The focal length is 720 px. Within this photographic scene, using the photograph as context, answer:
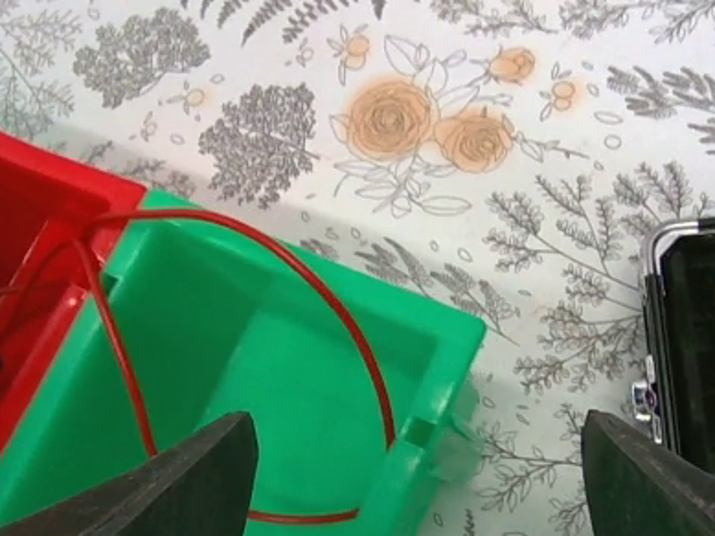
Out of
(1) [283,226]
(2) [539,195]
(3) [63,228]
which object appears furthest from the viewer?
(3) [63,228]

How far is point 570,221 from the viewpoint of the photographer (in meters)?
0.279

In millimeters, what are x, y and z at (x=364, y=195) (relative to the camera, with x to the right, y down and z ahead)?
(4, -30, 311)

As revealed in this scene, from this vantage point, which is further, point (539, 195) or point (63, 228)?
point (63, 228)

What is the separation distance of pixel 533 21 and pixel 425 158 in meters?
0.078

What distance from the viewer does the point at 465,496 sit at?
253 mm

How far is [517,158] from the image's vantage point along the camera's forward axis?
0.971ft

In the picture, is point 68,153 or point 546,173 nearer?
point 546,173

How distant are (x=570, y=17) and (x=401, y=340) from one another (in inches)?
7.20

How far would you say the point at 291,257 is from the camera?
0.214m

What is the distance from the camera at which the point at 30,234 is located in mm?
348

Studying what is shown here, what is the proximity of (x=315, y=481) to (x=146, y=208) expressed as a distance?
0.115 m

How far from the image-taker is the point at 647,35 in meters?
0.299

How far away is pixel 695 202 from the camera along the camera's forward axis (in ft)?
0.877

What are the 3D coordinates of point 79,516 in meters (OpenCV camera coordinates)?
(-0.034, 0.031, 0.090)

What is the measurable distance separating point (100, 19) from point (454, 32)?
0.188 m

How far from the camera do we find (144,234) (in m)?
0.237
